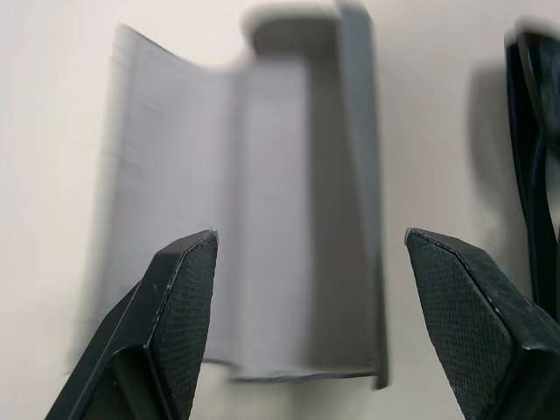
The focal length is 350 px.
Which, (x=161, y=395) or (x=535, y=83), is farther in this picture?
(x=535, y=83)

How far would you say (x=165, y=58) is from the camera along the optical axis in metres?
0.183

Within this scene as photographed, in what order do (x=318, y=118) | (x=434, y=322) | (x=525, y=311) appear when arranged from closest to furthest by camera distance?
(x=525, y=311)
(x=434, y=322)
(x=318, y=118)

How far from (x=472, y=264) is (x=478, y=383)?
23mm

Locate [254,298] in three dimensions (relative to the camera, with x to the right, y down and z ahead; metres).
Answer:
(-0.010, 0.035, 0.141)

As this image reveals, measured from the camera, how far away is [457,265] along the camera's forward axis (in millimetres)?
74

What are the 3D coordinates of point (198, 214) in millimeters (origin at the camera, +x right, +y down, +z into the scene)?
(-37, 1, 156)

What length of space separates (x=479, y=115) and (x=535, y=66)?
0.024 meters

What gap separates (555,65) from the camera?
0.120 m

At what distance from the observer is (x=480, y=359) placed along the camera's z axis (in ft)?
0.214

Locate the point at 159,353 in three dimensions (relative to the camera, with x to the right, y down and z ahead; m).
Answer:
(-0.021, 0.025, 0.060)

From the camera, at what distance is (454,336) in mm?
75

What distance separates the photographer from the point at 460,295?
72 mm

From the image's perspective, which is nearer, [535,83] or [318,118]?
[535,83]

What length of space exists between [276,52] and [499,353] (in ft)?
0.513

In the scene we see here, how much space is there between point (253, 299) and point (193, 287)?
6.4 cm

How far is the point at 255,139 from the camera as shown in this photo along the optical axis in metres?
0.162

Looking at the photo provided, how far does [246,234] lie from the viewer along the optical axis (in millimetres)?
150

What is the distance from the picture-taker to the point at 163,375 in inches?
2.41

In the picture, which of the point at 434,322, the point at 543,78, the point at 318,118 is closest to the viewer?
the point at 434,322

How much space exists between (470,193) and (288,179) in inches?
2.91

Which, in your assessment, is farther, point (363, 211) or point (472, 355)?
point (363, 211)

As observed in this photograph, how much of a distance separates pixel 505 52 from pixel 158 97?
0.532 ft
